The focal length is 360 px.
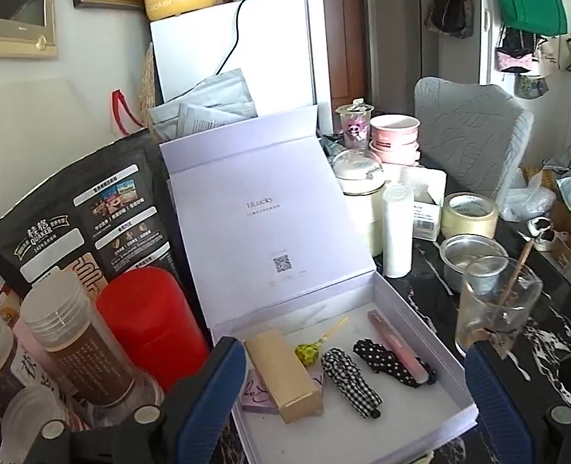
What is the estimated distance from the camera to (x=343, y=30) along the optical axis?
3433 millimetres

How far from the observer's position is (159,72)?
939 millimetres

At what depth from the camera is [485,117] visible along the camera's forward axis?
69.2 cm

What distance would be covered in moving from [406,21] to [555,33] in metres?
1.633

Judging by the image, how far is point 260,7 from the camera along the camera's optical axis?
2.865 feet

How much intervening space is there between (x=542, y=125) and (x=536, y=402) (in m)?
2.474

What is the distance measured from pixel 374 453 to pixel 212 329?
0.749 feet

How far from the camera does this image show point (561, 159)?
156.5 centimetres

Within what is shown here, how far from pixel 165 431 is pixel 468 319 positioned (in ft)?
1.120

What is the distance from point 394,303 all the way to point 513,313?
15.4 centimetres

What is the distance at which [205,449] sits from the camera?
0.079 meters

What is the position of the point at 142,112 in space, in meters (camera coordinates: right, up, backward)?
(-0.274, 0.220, -0.600)

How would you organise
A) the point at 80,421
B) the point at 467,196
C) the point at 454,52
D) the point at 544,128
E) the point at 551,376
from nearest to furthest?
the point at 80,421 → the point at 551,376 → the point at 467,196 → the point at 544,128 → the point at 454,52

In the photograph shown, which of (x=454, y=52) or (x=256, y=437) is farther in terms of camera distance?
(x=454, y=52)

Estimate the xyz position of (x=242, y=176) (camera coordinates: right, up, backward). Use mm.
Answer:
(-61, 77, -489)

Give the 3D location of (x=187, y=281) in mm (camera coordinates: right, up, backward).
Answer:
(-134, -64, -466)

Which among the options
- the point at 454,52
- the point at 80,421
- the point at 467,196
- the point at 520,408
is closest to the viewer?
the point at 520,408

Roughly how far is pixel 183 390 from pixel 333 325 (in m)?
0.379

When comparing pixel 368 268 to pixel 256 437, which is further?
pixel 368 268

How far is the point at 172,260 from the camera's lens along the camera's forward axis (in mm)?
436

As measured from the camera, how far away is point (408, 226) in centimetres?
47.1

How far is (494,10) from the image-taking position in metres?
1.418

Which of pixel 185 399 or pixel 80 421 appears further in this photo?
pixel 80 421
